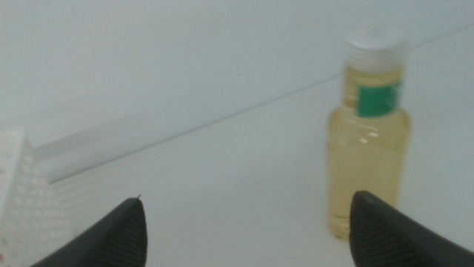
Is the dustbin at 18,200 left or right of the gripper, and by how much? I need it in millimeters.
Left: 191 mm
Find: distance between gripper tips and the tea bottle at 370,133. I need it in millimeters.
~169 mm
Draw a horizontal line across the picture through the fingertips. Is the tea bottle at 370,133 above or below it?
Above
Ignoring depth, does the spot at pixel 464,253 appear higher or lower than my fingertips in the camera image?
Lower
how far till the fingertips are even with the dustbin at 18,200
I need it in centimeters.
~15 cm
